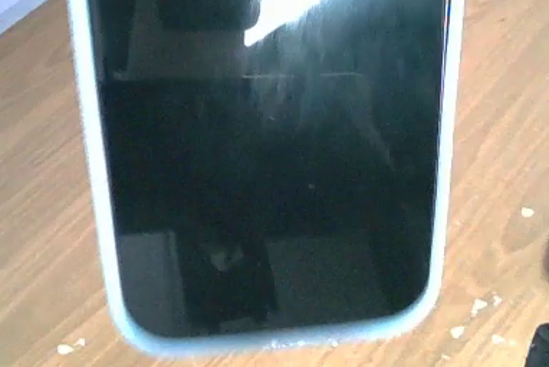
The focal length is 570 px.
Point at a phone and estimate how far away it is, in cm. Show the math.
Position in the image: (266, 127)
Edges: (78, 86), (457, 56)
Apparent size = √((457 − 78)² + (86 − 56)²) = 380 px
True size ≈ 7.5 cm
Distance from the camera = focal length × true size ÷ apparent size = 570 × 7.5 ÷ 380 = 11.2 cm
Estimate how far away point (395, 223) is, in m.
0.12
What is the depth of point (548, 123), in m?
0.44
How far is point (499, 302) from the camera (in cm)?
37.9
